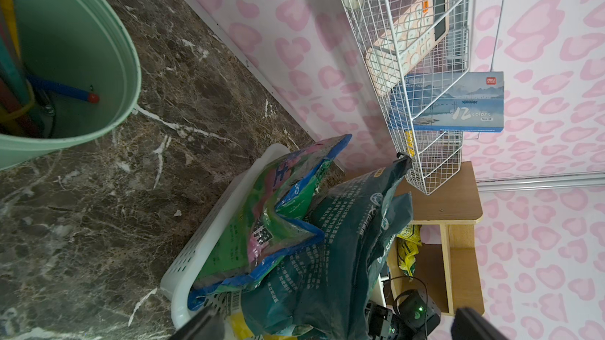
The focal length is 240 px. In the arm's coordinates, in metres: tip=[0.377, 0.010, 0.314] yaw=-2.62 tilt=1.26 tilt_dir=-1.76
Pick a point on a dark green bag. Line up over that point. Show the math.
Dark green bag: pixel (315, 291)
Going straight down, the gripper lands at: (40, 294)
Error right in the picture ≈ 0.142 m
Error up in the picture ≈ -0.001 m
Picture right, in the arm's axes = (cos(yaw), sin(yaw)) = (cos(-2.62), sin(-2.62)) = (-0.867, -0.498)
Picture up, in the arm's axes = (-sin(yaw), cos(yaw)) = (0.498, -0.867)
Move = error right · picture right + error up · picture up = 0.142 · (-0.867, -0.498) + (-0.001) · (0.498, -0.867) = (-0.124, -0.070) m
Goal = tip + move = (0.377, 0.010) + (-0.124, -0.070) = (0.253, -0.060) m
Length of the move = √((-0.124)² + (-0.070)²) = 0.142 m
Lined up before moving (within 0.02 m)? 0.142 ≥ 0.02, so no
